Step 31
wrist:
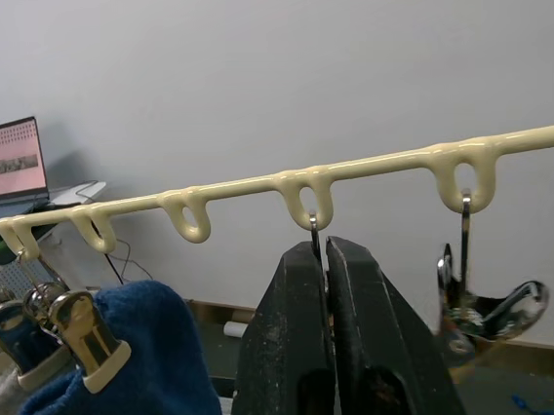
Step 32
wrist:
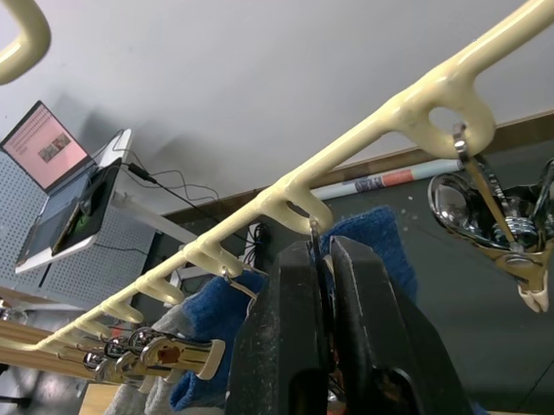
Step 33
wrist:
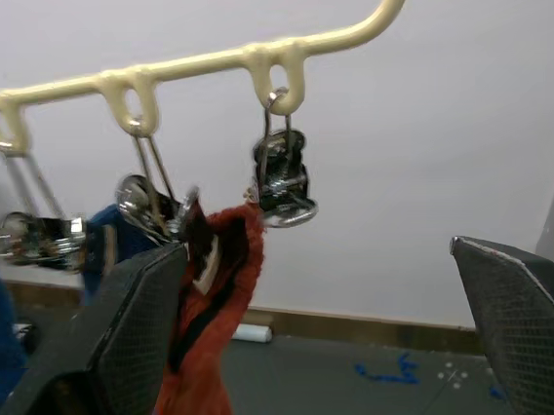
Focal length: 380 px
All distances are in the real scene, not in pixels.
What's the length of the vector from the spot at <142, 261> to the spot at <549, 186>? 84 centimeters
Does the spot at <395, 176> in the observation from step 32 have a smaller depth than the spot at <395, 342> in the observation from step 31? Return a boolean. False
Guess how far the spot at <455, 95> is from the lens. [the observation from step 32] 8 centimeters
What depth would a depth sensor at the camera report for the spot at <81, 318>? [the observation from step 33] 7 centimeters
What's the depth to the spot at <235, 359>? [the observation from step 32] 7 centimeters
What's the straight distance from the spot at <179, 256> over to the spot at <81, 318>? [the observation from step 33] 3 centimeters
